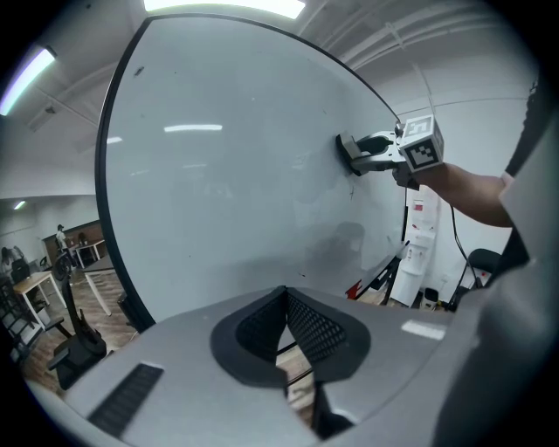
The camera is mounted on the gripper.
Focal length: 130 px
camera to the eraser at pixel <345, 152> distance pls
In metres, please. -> 0.265m.
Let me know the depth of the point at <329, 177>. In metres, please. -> 0.287m.
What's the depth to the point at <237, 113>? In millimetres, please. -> 172mm.
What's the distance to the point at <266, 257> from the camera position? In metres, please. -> 0.239m.
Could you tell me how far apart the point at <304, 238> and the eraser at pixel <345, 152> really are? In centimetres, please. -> 21.9cm.
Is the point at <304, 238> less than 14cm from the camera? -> No.
